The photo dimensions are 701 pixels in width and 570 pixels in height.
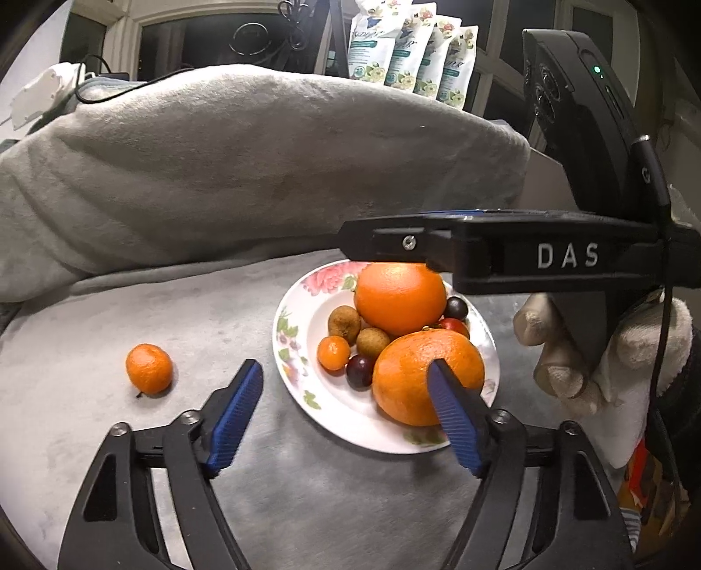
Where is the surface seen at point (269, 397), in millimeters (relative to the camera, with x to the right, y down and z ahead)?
(-53, 75, 174)

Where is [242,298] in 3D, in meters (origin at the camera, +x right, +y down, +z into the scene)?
(-0.095, 0.007, 0.237)

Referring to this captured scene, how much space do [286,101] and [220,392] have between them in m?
0.22

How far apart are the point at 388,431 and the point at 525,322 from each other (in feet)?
0.33

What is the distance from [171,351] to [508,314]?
0.35 metres

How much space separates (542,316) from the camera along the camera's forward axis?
4.21 inches

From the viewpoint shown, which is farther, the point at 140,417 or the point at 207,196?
the point at 207,196

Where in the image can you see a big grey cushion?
[246,167]

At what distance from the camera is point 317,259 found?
0.30 metres

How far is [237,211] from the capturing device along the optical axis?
0.23 metres

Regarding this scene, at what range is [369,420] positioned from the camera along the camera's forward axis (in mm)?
156

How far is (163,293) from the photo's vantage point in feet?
0.73

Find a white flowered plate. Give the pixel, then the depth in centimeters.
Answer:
[298, 377], 16.2 centimeters

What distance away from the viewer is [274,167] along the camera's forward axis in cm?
21.5

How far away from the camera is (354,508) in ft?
0.40

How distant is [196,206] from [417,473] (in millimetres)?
274

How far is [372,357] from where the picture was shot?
0.19m

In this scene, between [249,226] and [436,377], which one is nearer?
[436,377]

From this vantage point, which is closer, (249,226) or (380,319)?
(380,319)

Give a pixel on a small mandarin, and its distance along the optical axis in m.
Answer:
(334, 352), 0.185 m
